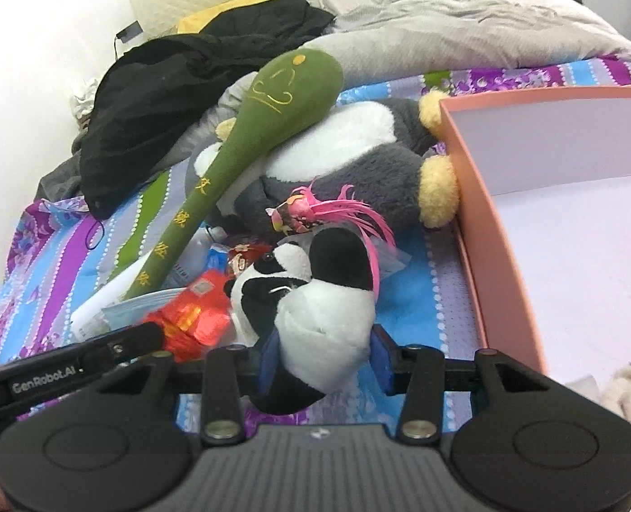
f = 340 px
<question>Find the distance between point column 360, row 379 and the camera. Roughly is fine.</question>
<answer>10 inches</answer>
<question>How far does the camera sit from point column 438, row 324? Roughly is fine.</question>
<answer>10 inches</answer>
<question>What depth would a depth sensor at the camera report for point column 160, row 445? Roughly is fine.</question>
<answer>2 inches</answer>
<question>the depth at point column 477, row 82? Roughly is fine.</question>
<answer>17 inches</answer>
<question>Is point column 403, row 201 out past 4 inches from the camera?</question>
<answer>yep</answer>
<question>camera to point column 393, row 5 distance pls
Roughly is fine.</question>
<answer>25 inches</answer>
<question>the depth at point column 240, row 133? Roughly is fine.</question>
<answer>12 inches</answer>
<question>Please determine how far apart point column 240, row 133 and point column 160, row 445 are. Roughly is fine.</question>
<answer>12 inches</answer>
